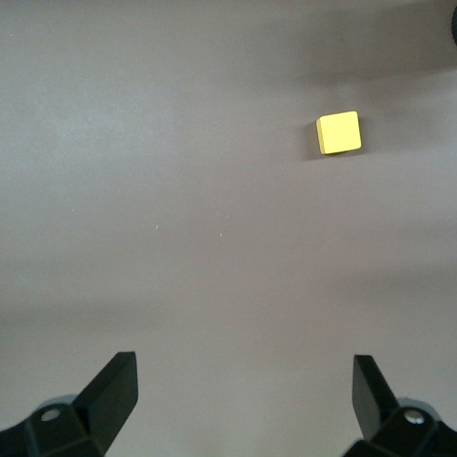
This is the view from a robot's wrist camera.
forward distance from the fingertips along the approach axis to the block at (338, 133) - 0.347 m
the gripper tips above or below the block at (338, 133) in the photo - below
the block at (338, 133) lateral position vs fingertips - right by 0.102 m
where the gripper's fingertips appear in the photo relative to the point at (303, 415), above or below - above
